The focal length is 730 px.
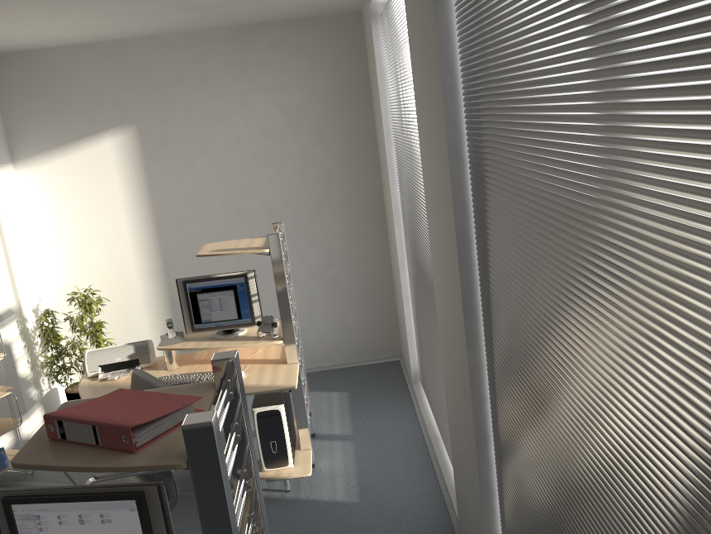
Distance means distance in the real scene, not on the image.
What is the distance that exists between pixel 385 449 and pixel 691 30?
166 inches

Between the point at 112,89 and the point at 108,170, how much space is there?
2.15 feet

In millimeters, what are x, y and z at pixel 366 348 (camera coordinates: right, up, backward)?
(98, -733, -6580)

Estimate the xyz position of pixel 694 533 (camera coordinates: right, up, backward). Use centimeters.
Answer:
(55, -43, -116)

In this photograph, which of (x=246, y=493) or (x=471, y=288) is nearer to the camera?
(x=246, y=493)

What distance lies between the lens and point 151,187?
6208 mm

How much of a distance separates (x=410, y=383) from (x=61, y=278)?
10.2ft

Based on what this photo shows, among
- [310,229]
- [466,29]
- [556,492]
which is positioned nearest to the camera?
[556,492]

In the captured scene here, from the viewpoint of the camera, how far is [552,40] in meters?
1.56

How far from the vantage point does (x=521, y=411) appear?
2310 mm

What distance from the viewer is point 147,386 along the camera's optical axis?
3.68m

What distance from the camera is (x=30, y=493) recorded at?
2.06 meters

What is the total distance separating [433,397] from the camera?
489 cm

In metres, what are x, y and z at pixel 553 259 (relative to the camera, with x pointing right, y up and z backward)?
(0.48, 0.02, -1.75)

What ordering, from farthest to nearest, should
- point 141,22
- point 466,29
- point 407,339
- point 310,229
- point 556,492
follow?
point 310,229
point 407,339
point 141,22
point 466,29
point 556,492

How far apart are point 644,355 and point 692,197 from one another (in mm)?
349

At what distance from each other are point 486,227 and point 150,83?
4339 mm

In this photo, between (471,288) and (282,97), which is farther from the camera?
(282,97)

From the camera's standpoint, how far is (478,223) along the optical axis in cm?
263

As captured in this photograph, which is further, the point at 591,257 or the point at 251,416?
the point at 251,416

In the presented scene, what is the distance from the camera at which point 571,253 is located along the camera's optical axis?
1612 mm

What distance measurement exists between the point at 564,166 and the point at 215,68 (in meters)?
4.94

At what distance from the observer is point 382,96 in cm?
536
